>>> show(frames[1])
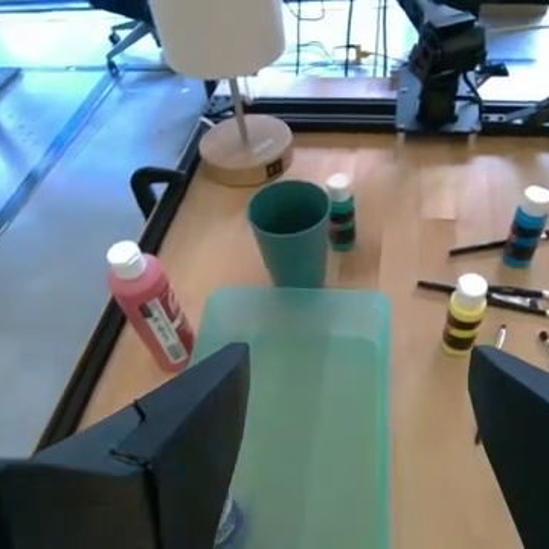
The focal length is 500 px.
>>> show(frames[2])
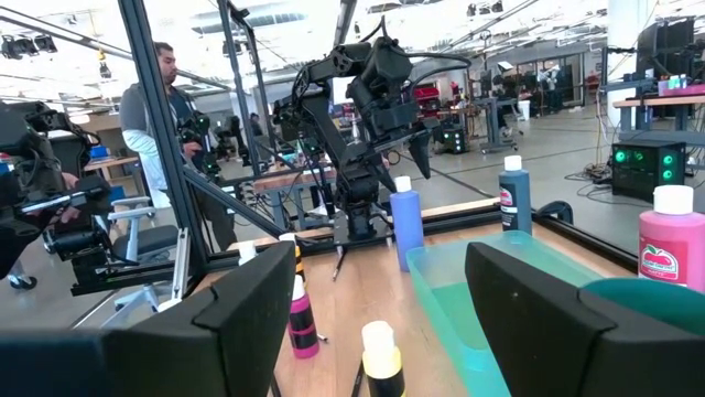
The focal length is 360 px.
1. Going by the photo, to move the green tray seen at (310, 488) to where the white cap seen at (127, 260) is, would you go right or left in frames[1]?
left
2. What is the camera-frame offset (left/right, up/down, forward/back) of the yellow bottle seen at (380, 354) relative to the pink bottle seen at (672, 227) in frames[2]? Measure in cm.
left: 27.2, down: 10.5, back: 2.8
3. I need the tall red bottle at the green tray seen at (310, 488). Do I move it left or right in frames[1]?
right
